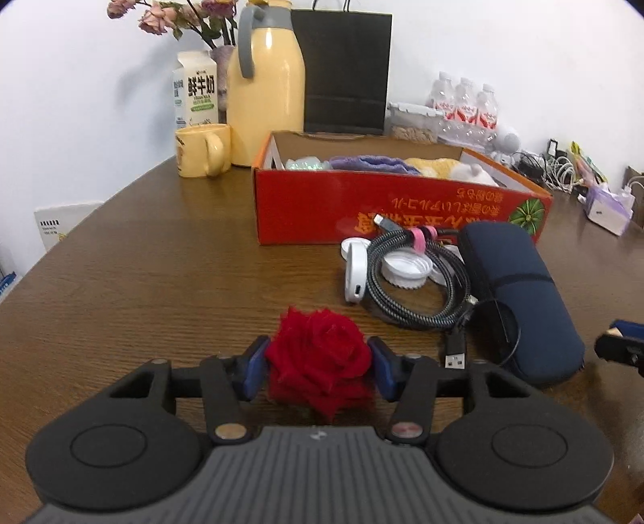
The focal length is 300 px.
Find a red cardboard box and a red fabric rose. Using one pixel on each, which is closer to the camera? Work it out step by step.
Red cardboard box: at (322, 210), depth ≈ 25.4 cm
Red fabric rose: at (317, 355), depth ≈ 12.3 cm
Depths: 12.3 < 25.4
Closer: red fabric rose
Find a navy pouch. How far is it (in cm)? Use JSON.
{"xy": [519, 294], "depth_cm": 16.4}
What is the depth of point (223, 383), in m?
0.08
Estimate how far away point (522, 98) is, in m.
0.60
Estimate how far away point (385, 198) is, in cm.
25.0
